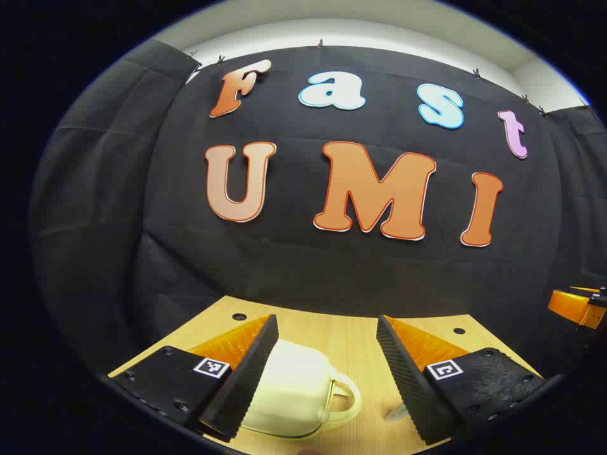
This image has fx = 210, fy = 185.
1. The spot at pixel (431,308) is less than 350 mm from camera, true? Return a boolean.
false
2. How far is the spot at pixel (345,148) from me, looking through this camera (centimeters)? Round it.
58 cm
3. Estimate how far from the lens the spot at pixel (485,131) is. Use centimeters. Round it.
38 cm
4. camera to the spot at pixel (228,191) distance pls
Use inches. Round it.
28 in
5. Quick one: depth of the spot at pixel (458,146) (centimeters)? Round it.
46 cm
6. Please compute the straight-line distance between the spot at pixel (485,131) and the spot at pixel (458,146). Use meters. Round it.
0.14 m
